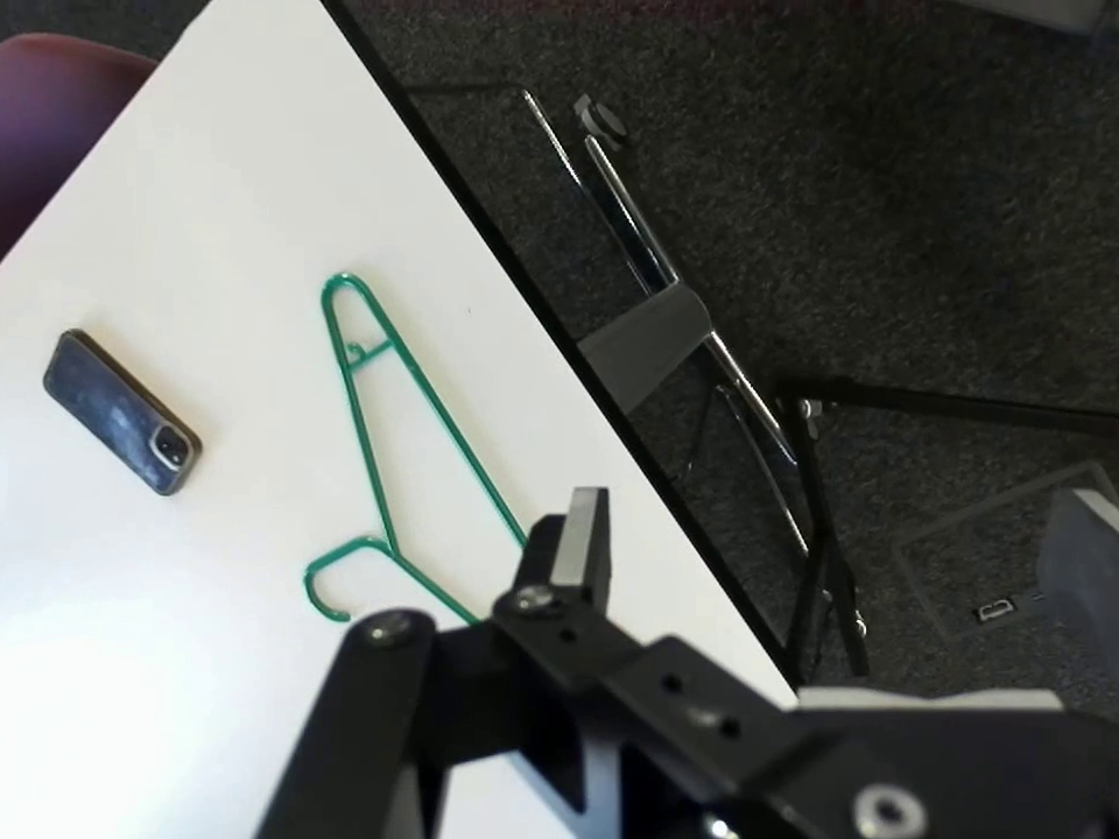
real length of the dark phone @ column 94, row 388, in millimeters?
I'd guess 154 mm.
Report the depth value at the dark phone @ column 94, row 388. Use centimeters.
That's 68.7 cm.
